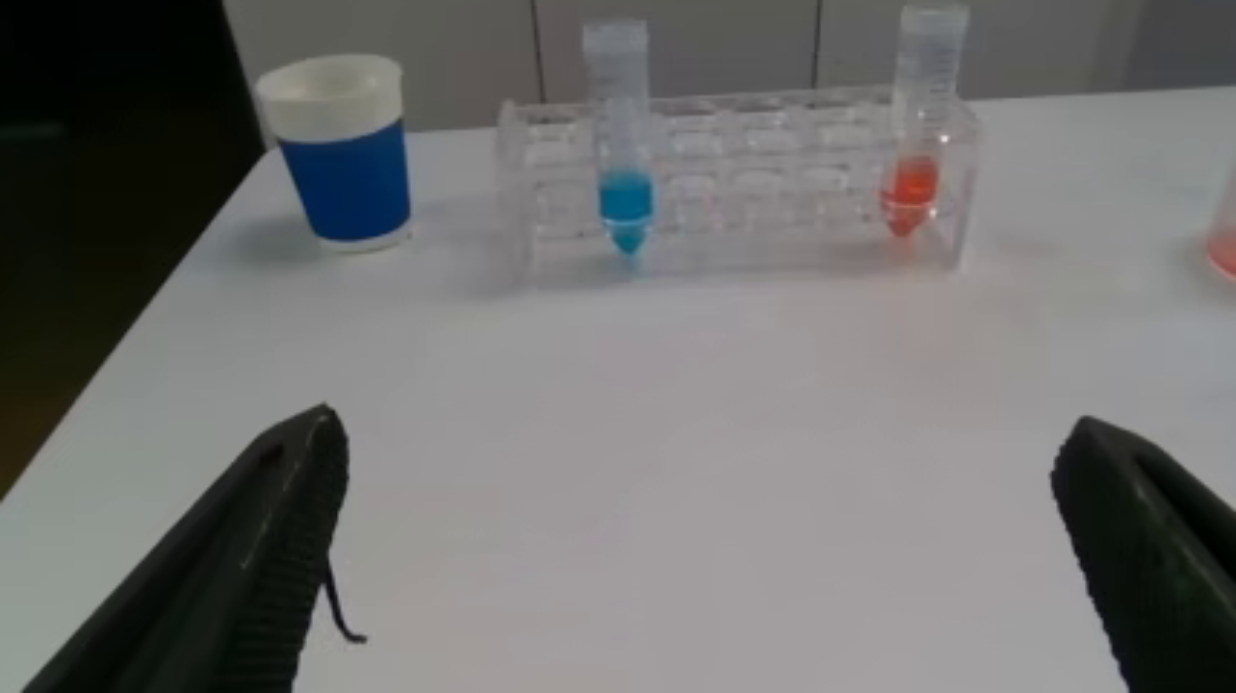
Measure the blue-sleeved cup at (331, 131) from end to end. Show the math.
Real size ≈ 10.6 cm
Endpoints: (326, 59), (340, 249)
Size in pixels = sqrt((340 - 326)^2 + (249 - 59)^2) = 191 px
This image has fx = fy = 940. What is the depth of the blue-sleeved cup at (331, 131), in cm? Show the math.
Depth = focal length * real size / size in pixels = 940 * 10.6 / 191 = 52.2 cm
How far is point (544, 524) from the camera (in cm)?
35.9
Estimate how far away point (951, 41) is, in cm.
43.3
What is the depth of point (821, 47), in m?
1.322
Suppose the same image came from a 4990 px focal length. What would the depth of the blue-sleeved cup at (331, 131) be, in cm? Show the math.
Depth = focal length * real size / size in pixels = 4990 * 10.6 / 191 = 276.9 cm
